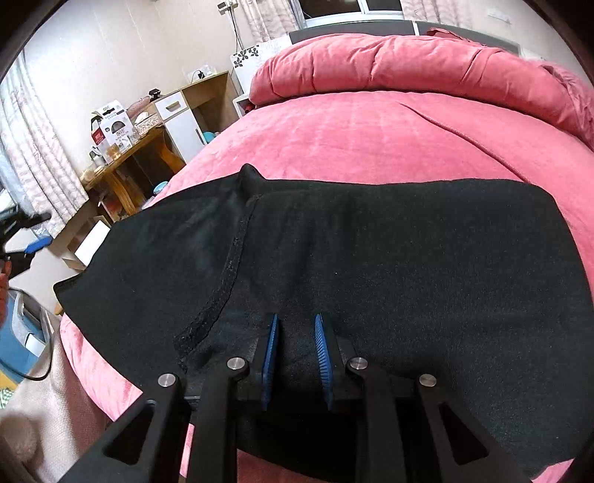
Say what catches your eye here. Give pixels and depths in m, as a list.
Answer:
- black pants (371, 260): 0.123 m
- bed (371, 130): 0.290 m

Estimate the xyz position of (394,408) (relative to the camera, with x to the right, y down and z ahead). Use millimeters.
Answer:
(29, 44, 53)

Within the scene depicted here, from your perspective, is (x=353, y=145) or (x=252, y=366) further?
(x=353, y=145)

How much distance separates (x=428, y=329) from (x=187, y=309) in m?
0.155

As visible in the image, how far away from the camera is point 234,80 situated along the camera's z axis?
62.23 inches

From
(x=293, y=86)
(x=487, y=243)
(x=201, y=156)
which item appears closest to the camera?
(x=487, y=243)

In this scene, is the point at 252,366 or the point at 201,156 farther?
the point at 201,156

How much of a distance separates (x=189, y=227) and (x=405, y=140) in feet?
0.928

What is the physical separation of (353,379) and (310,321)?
0.158 ft

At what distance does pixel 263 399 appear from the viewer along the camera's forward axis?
63 millimetres

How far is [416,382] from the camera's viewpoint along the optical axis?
0.063 metres

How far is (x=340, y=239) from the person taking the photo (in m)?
0.135

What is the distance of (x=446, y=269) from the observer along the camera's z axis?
104 millimetres

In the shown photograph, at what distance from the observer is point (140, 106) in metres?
1.082

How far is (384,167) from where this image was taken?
21.7 centimetres

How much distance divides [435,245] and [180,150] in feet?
5.316

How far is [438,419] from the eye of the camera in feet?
0.148

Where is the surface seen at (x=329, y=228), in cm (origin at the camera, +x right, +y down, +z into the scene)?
(2.0, -1.9, 14.0)
